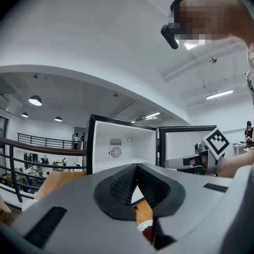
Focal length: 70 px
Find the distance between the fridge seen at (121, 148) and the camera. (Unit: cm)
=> 55.4 cm.
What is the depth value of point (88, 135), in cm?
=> 26.2 cm.
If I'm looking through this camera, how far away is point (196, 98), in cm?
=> 290.6 cm.
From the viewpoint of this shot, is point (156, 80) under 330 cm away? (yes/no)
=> Yes.
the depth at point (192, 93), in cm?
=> 270.4 cm.
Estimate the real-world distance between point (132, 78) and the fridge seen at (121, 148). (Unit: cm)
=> 167.2 cm.
